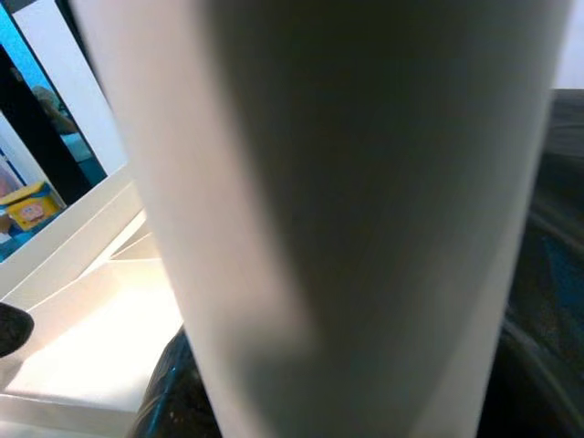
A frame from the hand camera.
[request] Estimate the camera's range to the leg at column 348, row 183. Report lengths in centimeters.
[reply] 4.7 centimeters
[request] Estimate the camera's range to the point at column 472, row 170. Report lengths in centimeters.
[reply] 5.3 centimeters
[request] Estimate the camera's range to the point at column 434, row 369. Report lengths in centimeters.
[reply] 6.2 centimeters
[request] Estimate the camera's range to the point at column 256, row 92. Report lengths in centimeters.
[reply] 4.5 centimeters
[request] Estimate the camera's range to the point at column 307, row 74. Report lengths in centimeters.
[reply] 4.3 centimeters
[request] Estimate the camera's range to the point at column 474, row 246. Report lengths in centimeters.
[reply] 6.0 centimeters
